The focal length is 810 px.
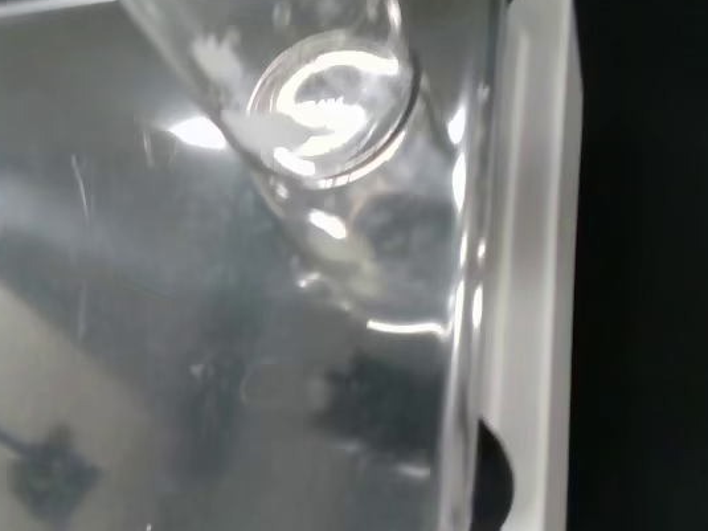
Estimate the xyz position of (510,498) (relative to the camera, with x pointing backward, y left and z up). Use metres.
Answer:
(-0.160, -0.031, -0.046)

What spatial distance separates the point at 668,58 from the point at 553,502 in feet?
0.53

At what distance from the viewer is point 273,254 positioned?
185 mm

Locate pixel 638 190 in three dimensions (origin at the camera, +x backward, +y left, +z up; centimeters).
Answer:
(-24.6, -8.6, 2.3)

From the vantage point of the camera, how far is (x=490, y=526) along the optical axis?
0.505 feet

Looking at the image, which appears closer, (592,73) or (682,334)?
(682,334)

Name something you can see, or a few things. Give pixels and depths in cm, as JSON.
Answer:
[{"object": "pan", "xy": [185, 364], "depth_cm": 17.9}]

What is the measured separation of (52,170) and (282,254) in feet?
0.25

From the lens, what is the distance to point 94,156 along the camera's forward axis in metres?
0.21

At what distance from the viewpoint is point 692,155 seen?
0.25 meters

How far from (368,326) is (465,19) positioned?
0.265ft

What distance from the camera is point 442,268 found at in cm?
17.0

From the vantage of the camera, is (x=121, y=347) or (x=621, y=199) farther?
(x=621, y=199)

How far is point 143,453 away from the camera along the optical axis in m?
0.17

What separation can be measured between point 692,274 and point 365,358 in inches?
4.49

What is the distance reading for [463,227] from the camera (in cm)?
17.3

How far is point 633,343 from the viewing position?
22.8 cm

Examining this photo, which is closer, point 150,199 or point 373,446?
point 373,446
